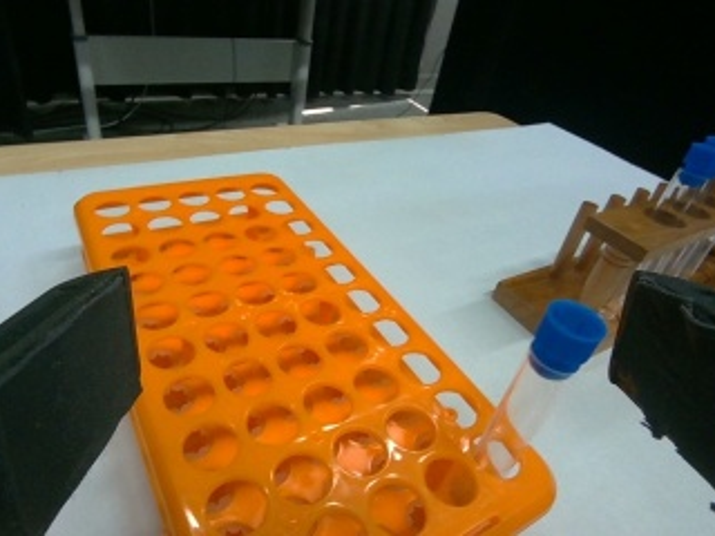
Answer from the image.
Say the depth of the blue cap at pixel column 566, row 338. Answer: 13.2 centimetres.
What's the z-distance of the orange tube rack at pixel column 235, row 302 from the camera? Answer: 21.5 centimetres.
Pick the nearer of the point at column 211, row 505 and the point at column 5, row 345. Answer: The point at column 5, row 345.
What is the depth value of the point at column 403, row 347? Answer: 21.2 centimetres.
Camera-to-point at column 575, row 349 range? Answer: 13.3 centimetres.
How far into the scene is the point at column 666, row 374, counting from the camera? Answer: 7.9 centimetres.
The point at column 557, row 273 closer than 27 centimetres to the lens? Yes or no? Answer: No.
